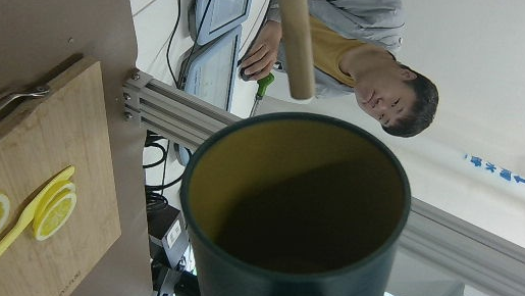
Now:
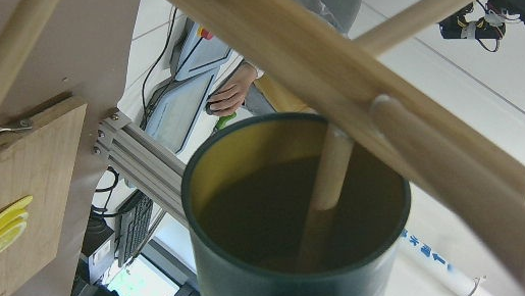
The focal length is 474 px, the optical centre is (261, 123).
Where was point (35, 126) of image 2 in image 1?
[52, 89]
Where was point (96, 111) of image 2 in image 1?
[115, 74]
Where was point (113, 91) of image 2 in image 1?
[127, 50]
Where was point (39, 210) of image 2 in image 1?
[86, 182]
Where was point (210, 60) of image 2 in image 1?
[229, 19]
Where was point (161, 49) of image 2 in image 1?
[175, 16]
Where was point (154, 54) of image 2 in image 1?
[169, 23]
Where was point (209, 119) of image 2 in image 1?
[247, 86]
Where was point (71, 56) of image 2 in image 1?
[69, 12]
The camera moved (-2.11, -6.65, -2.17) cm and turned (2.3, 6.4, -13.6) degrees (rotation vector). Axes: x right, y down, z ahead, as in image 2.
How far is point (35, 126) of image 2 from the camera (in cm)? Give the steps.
Match in image 1: (52, 89)
Lens distortion: small
Without the rotation = (52, 89) rotated by (-2.3, -6.4, 13.6) degrees = (-1, 49)
Parallax in y = 49 - 126 = -77 px
Pixels from centre = 49 - 123 = -74 px
Depth = (focal length * move down - pixels from centre * move ahead) / parallax = (474 * (-6.65) - (-74) * (-2.17)) / (-77) = (-3152.1 - 160.58) / (-77) = -3312.68 / (-77) = 43.0 cm
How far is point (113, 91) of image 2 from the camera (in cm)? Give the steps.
Match in image 1: (127, 50)
Lens distortion: small
Without the rotation = (127, 50) rotated by (-2.3, -6.4, 13.6) degrees = (89, 30)
Parallax in y = 30 - 91 = -61 px
Pixels from centre = 30 - 123 = -93 px
Depth = (focal length * move down - pixels from centre * move ahead) / parallax = (474 * (-6.65) - (-93) * (-2.17)) / (-61) = (-3152.1 - 201.81) / (-61) = -3353.91 / (-61) = 55.0 cm
